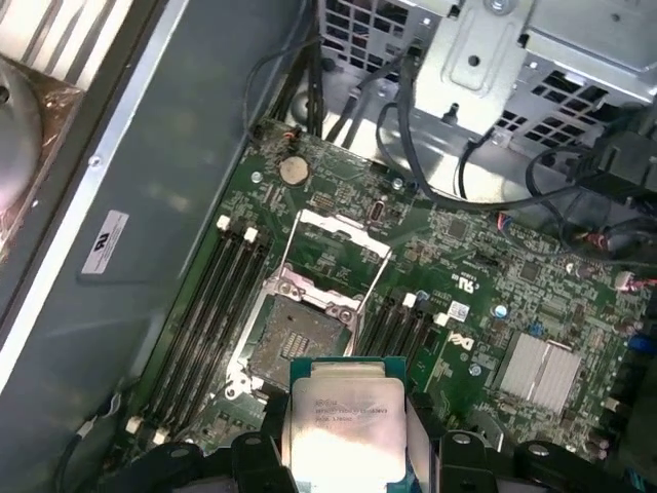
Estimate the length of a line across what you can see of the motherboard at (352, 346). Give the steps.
Real span ~ 31.1 cm
Edge pixels: (186, 278), (605, 451)
Span in the image = sqrt((605 - 186)**2 + (451 - 278)**2) = 453 px
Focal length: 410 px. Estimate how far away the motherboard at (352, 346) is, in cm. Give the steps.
Distance = focal length * real span / span in the image = 410 * 31.1 / 453 = 28.1 cm
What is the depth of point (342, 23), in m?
0.259
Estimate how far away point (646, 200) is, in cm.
22.5
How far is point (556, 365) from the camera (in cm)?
27.0
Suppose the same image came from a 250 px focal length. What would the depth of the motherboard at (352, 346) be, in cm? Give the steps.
Distance = focal length * real span / span in the image = 250 * 31.1 / 453 = 17.2 cm
